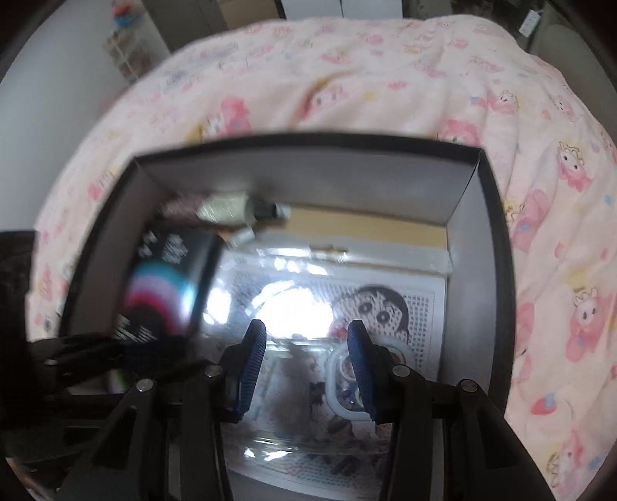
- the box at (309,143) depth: 13.3 cm
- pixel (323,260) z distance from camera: 16.7 cm
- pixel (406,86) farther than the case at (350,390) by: 9.4 cm
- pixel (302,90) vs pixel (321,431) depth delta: 12.9 cm
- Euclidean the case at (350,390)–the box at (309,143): 15.5 cm
